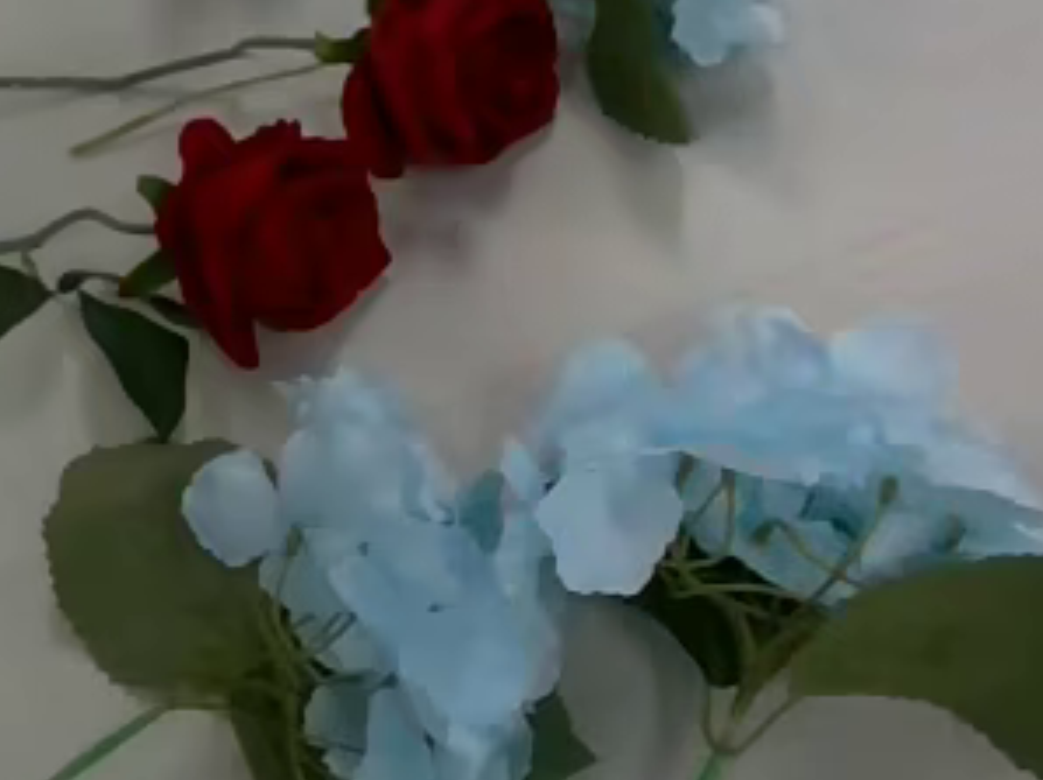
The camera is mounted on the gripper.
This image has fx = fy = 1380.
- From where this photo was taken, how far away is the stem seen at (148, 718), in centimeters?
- 44.1 centimeters
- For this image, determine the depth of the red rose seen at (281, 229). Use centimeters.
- 46.9 centimeters
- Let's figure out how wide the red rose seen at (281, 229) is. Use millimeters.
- 77 millimeters
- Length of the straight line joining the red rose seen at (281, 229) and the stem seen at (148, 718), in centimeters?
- 16.7 centimeters
